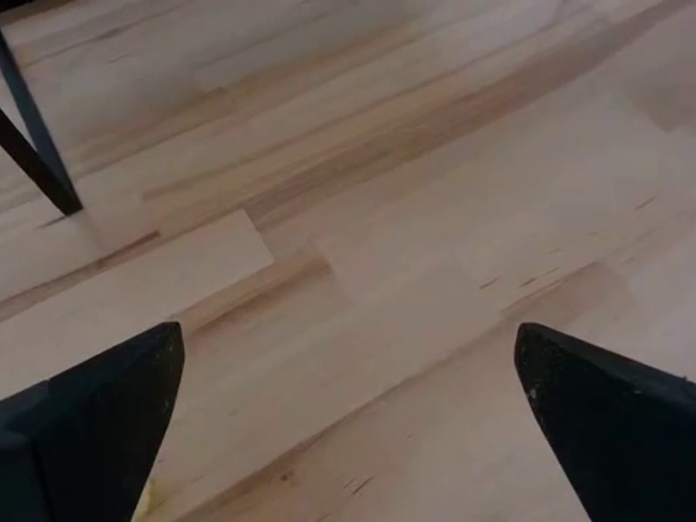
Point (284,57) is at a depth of 338 millimeters.
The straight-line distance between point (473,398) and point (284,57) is 261 millimeters.
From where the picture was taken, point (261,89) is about 324 millimeters away.
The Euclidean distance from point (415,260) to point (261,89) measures 162 millimeters.
